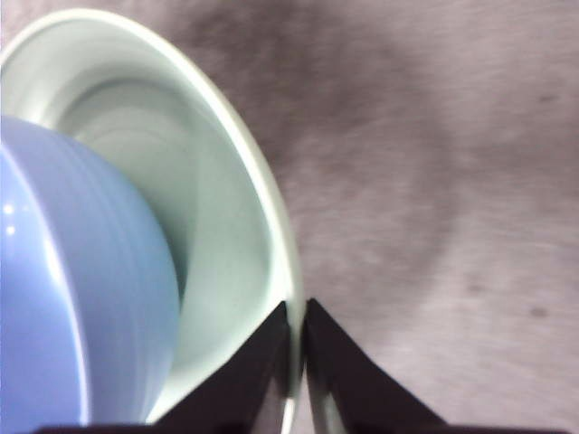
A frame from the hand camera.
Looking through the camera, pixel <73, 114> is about 17 centimetres away.
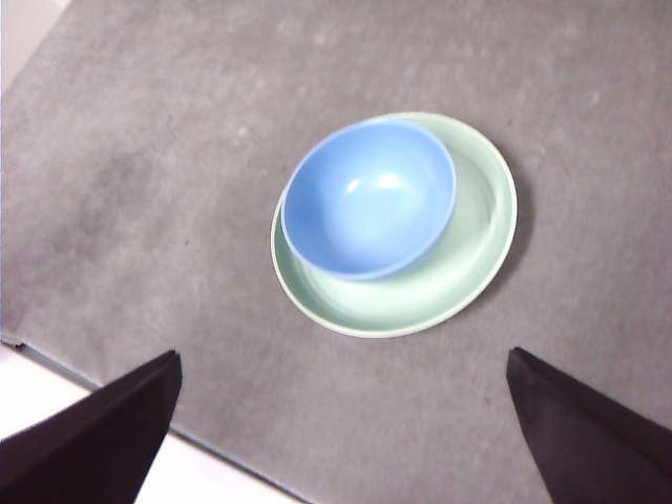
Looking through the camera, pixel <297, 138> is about 48 centimetres away.
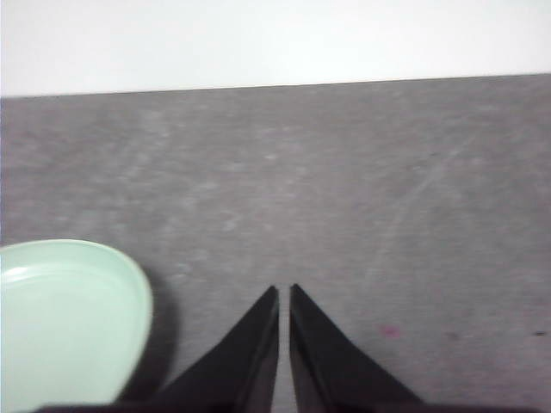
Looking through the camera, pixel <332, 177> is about 41 centimetres away.
